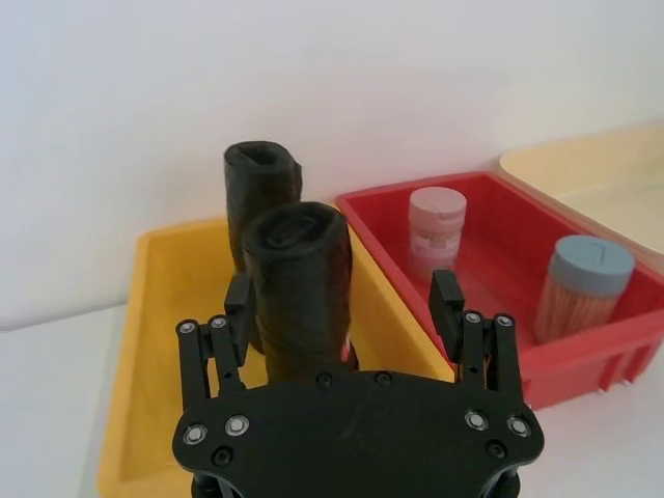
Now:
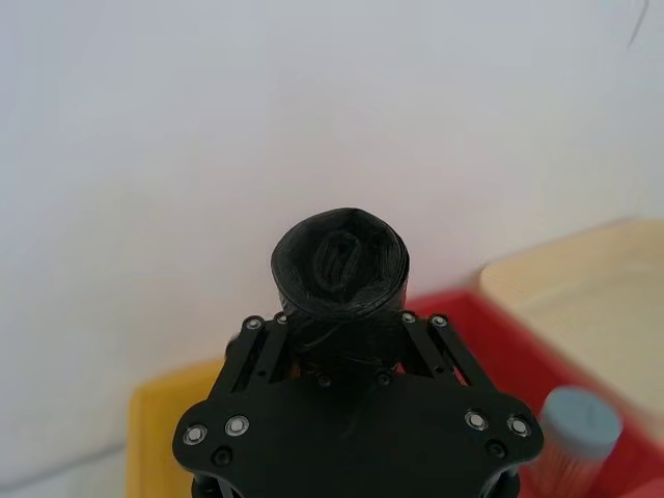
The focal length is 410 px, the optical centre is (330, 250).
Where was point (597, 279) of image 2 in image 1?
[629, 183]
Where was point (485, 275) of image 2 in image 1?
[504, 161]
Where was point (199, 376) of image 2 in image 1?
[207, 227]
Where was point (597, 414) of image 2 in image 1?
[610, 253]
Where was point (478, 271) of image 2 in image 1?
[496, 157]
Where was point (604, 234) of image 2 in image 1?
[640, 132]
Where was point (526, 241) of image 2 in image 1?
[551, 131]
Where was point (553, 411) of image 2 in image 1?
[563, 254]
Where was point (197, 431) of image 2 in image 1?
on the gripper
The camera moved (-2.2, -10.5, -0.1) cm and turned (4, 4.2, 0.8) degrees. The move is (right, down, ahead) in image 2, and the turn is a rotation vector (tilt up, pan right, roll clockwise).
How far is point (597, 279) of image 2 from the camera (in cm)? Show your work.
Same point in image 1: (629, 183)
Lens distortion: small
Without the rotation = (629, 183) rotated by (-4, -4.2, -0.8) degrees = (582, 211)
Parallax in y = 211 - 279 = -68 px
Pixels from centre = 211 - 250 = -39 px
Depth = (focal length * move down - pixels from centre * move ahead) / parallax = (410 * (-10.5) - (-39) * (-0.1)) / (-68) = (-4305 - 3.9) / (-68) = -4308.9 / (-68) = 63.4 cm
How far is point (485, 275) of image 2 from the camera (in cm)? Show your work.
Same point in image 1: (504, 161)
Lens distortion: small
Without the rotation = (504, 161) rotated by (-4, -4.2, -0.8) degrees = (467, 190)
Parallax in y = 190 - 275 = -85 px
Pixels from centre = 190 - 250 = -60 px
Depth = (focal length * move down - pixels from centre * move ahead) / parallax = (410 * (-10.5) - (-60) * (-0.1)) / (-85) = (-4305 - 6) / (-85) = -4311 / (-85) = 50.7 cm
